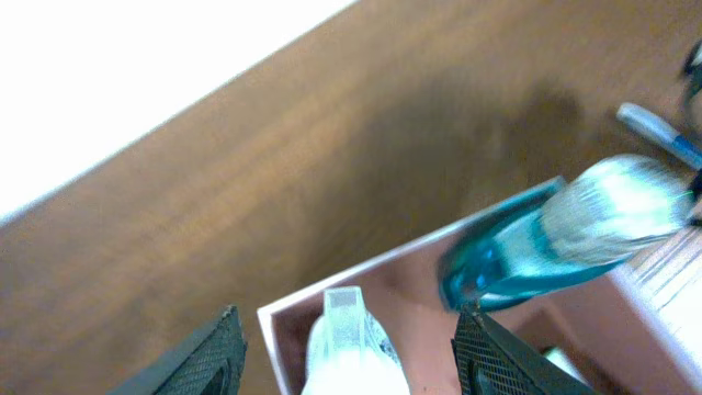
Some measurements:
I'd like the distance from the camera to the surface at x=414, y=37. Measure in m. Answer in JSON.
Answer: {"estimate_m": 0.389}
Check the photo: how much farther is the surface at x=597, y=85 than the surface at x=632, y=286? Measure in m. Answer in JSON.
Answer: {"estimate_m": 0.153}
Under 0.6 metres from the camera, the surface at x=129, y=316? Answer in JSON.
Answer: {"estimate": true}
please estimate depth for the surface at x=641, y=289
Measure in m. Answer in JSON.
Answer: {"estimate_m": 0.270}
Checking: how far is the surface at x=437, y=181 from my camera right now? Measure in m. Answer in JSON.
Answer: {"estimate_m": 0.319}
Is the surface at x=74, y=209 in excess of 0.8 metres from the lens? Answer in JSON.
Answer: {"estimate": false}
